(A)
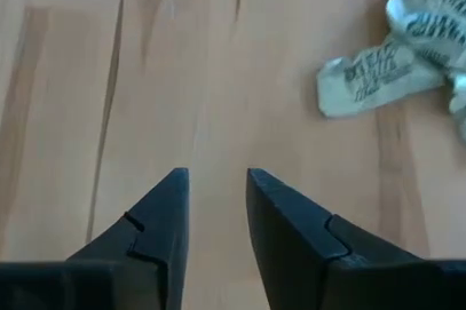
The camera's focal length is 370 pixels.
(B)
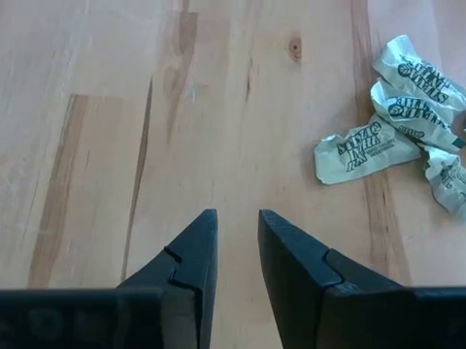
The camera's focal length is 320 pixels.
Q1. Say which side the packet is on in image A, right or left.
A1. right

